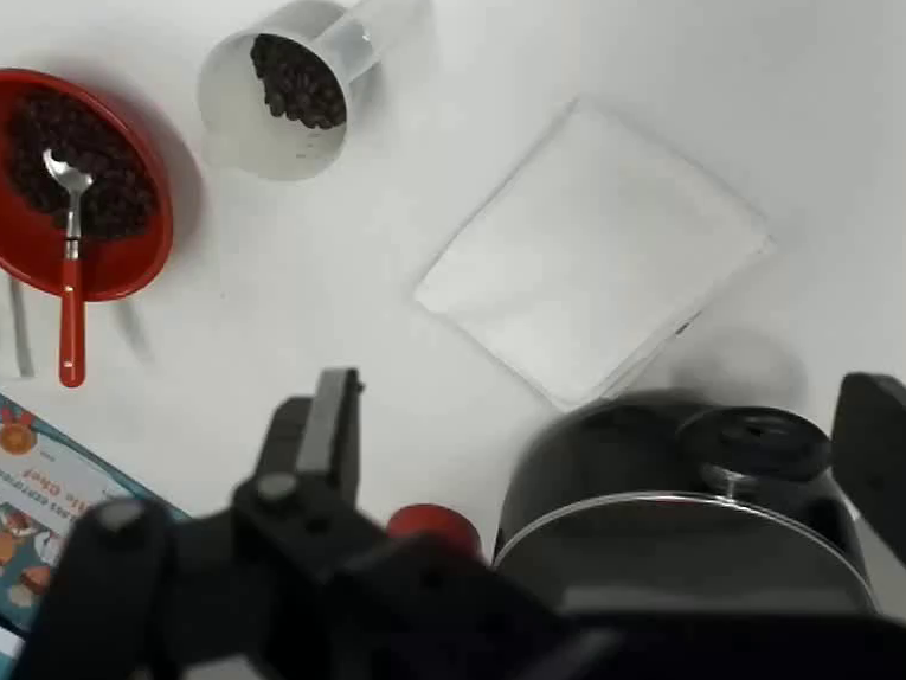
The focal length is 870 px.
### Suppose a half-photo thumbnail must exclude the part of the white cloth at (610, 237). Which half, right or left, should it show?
left

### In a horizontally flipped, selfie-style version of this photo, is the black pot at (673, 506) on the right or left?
left

